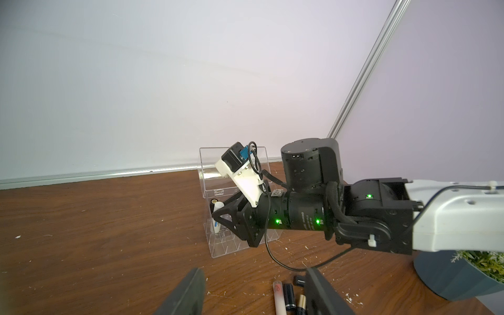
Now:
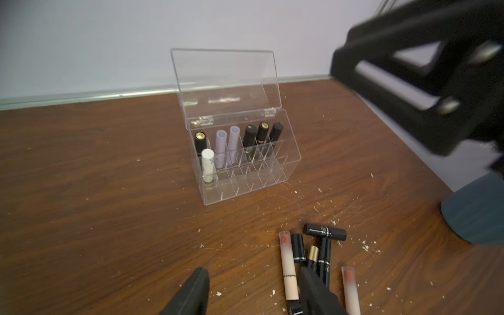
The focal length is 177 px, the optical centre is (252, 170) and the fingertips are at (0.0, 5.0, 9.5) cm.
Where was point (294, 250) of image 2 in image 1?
[286, 298]
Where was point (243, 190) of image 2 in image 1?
[243, 245]
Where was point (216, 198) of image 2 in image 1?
[221, 252]
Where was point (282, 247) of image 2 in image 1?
[275, 295]
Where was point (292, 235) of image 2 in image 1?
[284, 285]
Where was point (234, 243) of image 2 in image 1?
[235, 292]
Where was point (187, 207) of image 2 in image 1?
[198, 259]
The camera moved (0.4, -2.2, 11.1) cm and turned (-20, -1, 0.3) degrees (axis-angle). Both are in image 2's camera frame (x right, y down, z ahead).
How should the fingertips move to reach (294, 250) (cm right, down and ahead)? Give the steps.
In image 1: (286, 298)
Lens distortion: small, but non-square pixels can throw off triangulation
Depth by eye ≈ 29.1 cm
Right of the camera ≈ 6.9 cm
Down from the camera ≈ 12.2 cm
Offset = (right, down, depth) - fingertips = (6.9, 12.2, 29.1) - (0.0, 5.0, 9.5) = (6.9, 7.2, 19.6) cm
Would the fingertips close on that exact spot? no
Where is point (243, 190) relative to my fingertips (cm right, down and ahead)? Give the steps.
In image 1: (243, 245)
Lens distortion: small, but non-square pixels can throw off triangulation
Depth by eye ≈ 33.2 cm
Right of the camera ≈ -1.6 cm
Down from the camera ≈ 3.4 cm
Offset = (right, down, depth) - fingertips = (-1.6, 3.4, 33.2) - (0.0, 5.0, 9.5) = (-1.6, -1.6, 23.7) cm
Would the fingertips close on that exact spot? no
